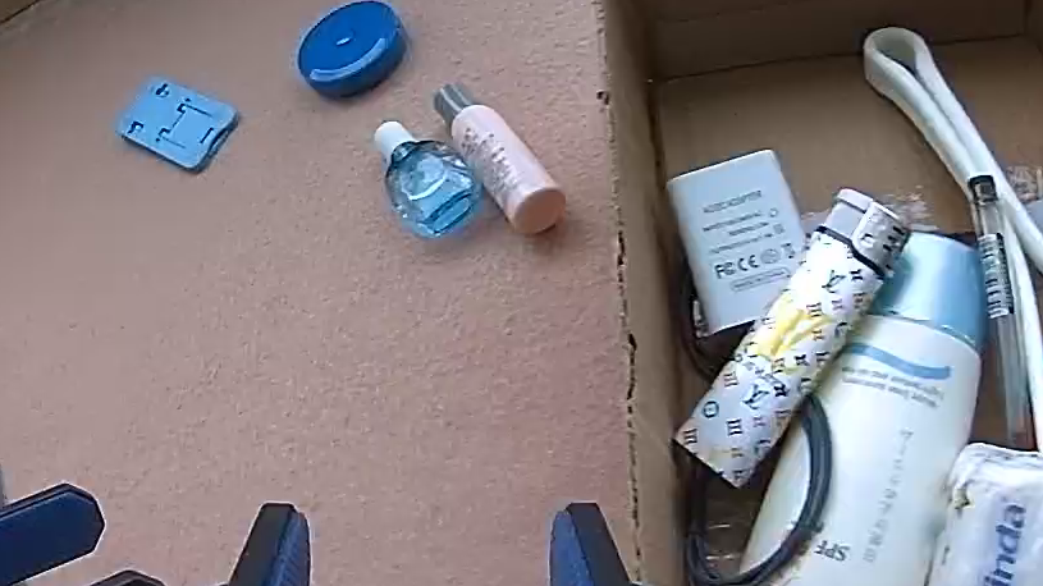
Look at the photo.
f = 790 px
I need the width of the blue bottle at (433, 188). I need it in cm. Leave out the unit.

3.0

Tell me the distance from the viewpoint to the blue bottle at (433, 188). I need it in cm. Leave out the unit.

27.3

